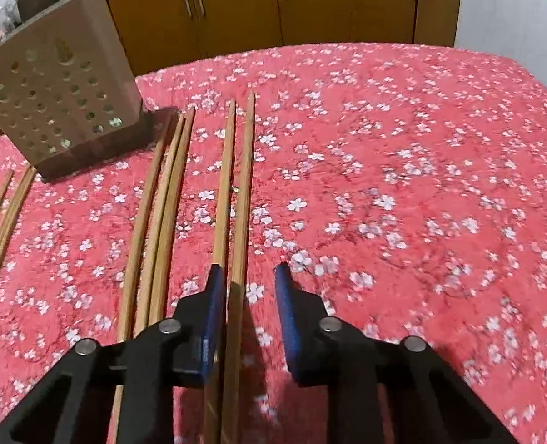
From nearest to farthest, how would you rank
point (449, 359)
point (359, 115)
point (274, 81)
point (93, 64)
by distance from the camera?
1. point (449, 359)
2. point (93, 64)
3. point (359, 115)
4. point (274, 81)

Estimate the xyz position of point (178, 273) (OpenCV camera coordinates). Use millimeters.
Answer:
(-53, 30, 151)

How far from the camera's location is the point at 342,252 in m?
0.151

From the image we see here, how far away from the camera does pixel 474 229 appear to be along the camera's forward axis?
0.148m

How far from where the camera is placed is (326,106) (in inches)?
9.01

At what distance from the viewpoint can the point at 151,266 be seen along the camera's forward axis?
151mm

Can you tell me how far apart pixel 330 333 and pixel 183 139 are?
0.190 meters

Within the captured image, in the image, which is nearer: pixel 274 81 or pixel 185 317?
pixel 185 317

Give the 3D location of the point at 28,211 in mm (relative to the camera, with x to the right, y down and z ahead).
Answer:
(-232, -5, 191)

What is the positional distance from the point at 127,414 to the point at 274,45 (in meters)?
1.473

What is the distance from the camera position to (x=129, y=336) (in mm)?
129

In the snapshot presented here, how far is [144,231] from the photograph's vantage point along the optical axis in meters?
0.168

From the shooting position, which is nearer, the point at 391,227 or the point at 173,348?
the point at 173,348

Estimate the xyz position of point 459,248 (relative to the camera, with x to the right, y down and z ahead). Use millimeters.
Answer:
(114, 18, 143)

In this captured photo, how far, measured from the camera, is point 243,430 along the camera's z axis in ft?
0.341

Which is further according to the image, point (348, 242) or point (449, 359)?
point (348, 242)

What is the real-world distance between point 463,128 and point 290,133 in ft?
0.542

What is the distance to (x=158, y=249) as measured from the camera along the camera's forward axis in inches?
6.13

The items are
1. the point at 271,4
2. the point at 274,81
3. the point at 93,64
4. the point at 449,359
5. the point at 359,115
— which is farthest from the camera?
the point at 271,4

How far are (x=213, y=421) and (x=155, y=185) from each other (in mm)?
161

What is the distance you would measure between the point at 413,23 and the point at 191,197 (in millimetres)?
1707

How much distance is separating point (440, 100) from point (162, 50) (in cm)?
129.5

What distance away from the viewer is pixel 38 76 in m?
0.131
